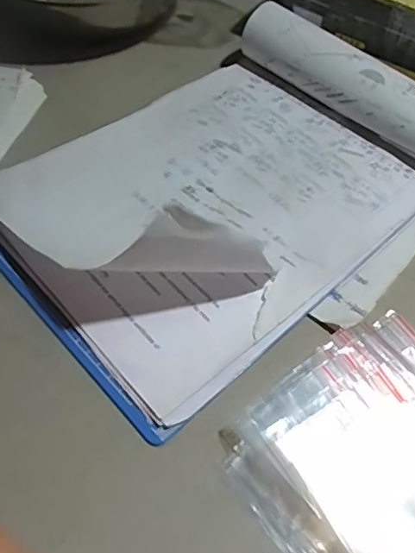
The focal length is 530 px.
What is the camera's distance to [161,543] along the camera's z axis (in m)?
0.261

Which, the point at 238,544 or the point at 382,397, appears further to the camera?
the point at 382,397

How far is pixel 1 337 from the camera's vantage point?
1.041ft

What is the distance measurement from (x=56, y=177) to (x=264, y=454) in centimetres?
23.8

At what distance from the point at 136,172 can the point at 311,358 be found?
18.3 centimetres

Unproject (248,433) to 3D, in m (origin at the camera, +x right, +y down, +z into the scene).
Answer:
(0.022, 0.083, 0.284)

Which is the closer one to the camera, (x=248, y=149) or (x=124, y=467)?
(x=124, y=467)

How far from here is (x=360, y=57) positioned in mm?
415

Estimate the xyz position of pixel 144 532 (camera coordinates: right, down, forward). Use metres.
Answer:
(-0.030, 0.123, 0.263)

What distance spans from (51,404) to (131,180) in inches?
6.35

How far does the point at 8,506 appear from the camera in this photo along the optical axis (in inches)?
10.67

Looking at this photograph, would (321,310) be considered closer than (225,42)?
Yes

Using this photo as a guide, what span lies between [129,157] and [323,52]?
0.182 meters

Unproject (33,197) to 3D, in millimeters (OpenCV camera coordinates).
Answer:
(-117, -54, 367)

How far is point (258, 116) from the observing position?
0.434 metres

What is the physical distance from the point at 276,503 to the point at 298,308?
0.113 m

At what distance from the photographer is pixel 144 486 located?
27.4cm

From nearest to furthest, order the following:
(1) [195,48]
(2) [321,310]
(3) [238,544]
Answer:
(3) [238,544] < (2) [321,310] < (1) [195,48]

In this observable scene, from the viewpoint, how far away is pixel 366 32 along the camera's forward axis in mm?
451

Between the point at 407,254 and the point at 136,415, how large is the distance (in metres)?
0.207

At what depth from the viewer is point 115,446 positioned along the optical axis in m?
0.284

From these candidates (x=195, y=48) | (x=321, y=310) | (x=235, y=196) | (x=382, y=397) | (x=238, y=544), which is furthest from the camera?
(x=195, y=48)

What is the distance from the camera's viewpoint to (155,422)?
0.287m
